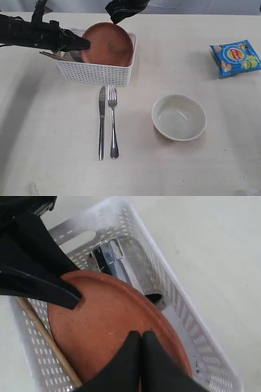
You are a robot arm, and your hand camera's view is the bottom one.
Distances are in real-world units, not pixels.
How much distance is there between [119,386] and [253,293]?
9.87 inches

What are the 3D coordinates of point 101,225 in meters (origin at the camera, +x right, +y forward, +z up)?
(-0.034, 0.269, 0.078)

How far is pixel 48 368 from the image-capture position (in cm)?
21.1

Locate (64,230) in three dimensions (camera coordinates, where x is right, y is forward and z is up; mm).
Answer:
(-72, 260, 70)

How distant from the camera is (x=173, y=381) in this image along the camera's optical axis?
0.240 feet

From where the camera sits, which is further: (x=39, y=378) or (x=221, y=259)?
(x=221, y=259)

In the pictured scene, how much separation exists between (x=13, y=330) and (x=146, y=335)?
0.263 meters

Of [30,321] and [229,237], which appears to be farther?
[229,237]

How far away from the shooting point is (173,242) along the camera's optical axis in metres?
0.309

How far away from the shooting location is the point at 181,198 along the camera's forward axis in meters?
0.324

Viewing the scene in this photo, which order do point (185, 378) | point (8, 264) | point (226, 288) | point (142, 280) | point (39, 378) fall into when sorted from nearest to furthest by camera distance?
point (185, 378) < point (8, 264) < point (39, 378) < point (142, 280) < point (226, 288)

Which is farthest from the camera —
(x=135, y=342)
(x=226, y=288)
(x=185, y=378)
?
(x=226, y=288)

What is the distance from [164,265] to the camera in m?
0.214

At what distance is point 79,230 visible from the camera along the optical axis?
0.266m

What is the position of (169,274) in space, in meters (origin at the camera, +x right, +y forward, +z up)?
(0.035, 0.211, 0.017)

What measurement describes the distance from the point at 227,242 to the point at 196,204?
0.227 ft

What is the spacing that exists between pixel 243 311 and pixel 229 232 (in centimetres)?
10.3

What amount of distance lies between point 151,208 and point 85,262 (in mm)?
122

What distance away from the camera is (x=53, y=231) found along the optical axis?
25.6 centimetres

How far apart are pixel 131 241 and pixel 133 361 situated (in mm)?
190

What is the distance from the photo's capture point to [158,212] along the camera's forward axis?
326 mm

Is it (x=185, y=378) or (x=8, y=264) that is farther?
(x=8, y=264)

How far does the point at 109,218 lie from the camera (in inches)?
10.34
